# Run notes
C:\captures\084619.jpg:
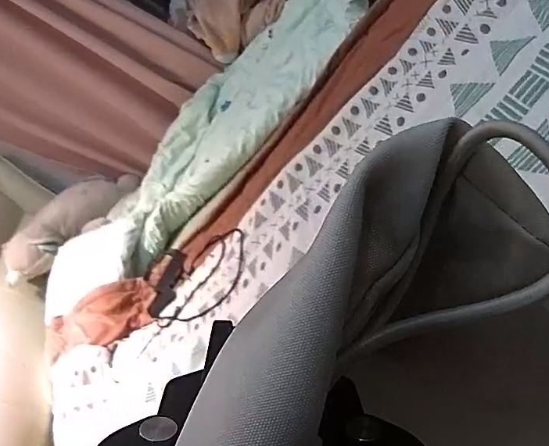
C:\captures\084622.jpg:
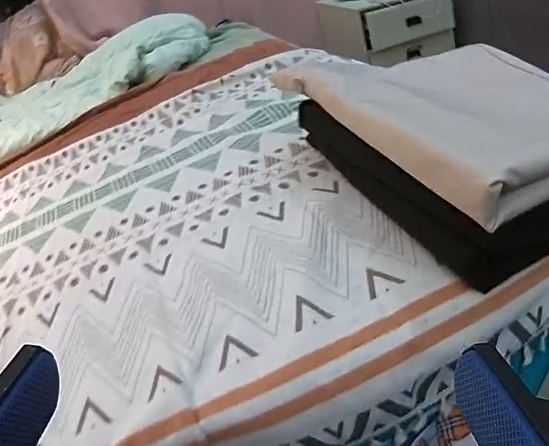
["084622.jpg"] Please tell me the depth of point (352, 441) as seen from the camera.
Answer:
0.46 m.
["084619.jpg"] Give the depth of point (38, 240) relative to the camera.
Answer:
1.46 m.
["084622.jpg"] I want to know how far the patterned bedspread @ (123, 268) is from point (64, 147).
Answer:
0.68 m.
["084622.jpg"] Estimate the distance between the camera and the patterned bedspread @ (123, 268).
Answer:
0.65 m.
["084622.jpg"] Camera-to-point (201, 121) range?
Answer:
1.03 m.
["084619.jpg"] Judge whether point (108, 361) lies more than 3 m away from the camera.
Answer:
No.
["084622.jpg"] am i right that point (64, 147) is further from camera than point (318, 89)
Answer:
Yes.
